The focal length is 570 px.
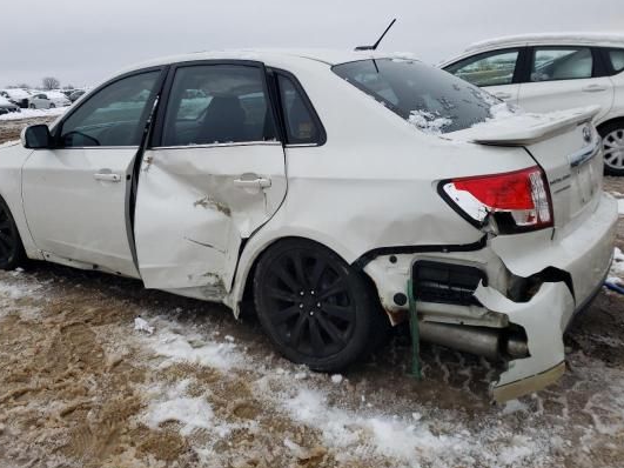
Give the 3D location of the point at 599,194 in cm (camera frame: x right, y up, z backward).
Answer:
(151, 21, -306)

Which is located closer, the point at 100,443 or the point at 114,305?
the point at 100,443

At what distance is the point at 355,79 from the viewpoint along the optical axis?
2882 mm

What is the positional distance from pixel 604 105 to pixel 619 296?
13.3 ft

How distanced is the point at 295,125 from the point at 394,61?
88 centimetres

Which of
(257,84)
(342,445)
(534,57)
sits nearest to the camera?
(342,445)

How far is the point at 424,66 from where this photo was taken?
3.56 m

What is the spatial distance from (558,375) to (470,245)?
62 centimetres

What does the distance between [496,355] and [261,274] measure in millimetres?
1192

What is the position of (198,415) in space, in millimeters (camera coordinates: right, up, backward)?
(-531, -843, -2660)

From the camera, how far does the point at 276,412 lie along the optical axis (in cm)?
267

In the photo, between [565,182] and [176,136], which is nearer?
[565,182]

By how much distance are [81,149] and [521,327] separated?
290cm

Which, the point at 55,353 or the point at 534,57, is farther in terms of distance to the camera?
the point at 534,57

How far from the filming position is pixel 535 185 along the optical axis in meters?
2.40

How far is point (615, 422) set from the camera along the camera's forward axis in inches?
98.3

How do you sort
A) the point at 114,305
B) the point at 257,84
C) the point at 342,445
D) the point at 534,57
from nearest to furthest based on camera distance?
the point at 342,445
the point at 257,84
the point at 114,305
the point at 534,57

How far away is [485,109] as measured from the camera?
315cm

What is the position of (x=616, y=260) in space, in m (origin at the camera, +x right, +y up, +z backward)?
(2.17, -0.19, -4.19)

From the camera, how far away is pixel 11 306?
392cm

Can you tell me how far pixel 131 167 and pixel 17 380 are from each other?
1.33 meters

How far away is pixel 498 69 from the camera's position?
24.3ft

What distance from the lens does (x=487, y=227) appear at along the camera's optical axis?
7.67 ft
